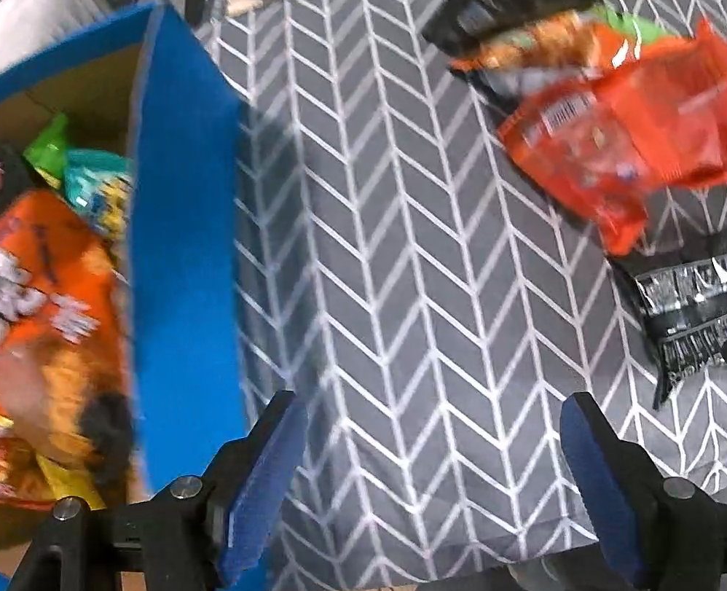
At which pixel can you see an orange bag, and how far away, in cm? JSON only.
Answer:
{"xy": [645, 132], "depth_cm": 16.8}

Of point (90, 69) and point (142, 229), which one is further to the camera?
point (90, 69)

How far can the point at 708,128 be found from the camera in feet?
0.510

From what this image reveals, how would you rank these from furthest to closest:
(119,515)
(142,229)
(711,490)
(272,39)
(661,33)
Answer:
(272,39), (711,490), (661,33), (142,229), (119,515)

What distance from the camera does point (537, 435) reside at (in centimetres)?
21.8

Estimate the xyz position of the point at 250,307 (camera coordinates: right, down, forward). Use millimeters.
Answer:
(-62, 7, 244)

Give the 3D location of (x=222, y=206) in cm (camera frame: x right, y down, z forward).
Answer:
(-7.6, -4.6, 23.0)

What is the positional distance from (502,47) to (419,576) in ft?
0.916

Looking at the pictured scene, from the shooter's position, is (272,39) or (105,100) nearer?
(105,100)

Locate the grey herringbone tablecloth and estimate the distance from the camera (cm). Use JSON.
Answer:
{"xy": [398, 264], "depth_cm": 23.6}

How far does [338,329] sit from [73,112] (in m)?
0.215

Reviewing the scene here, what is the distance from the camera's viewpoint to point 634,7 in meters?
0.231

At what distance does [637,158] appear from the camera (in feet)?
0.565

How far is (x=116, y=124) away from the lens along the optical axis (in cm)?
24.7

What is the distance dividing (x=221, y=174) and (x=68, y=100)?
0.115 metres

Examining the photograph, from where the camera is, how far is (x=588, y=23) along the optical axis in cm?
17.7

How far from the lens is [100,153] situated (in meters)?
0.199

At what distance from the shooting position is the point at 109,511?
0.074 m

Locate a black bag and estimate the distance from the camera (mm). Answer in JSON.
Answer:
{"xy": [700, 304], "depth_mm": 185}

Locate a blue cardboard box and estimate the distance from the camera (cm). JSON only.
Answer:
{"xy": [183, 242], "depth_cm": 18.3}

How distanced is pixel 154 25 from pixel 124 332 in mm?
123
